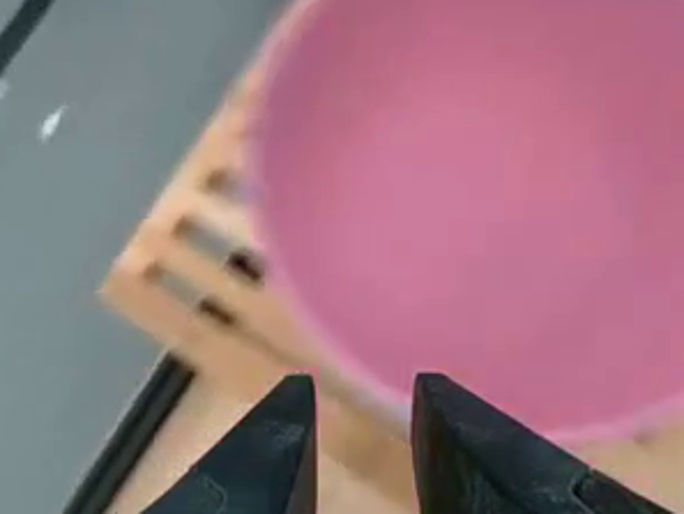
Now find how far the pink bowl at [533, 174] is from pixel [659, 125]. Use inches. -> 1.5
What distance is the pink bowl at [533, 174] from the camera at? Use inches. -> 9.5
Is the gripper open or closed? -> The gripper is open.
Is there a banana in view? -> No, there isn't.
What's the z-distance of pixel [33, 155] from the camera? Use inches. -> 62.5
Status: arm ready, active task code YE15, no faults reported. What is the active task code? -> The active task code is YE15.
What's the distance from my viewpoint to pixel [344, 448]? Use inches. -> 12.2
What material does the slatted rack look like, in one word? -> Wood
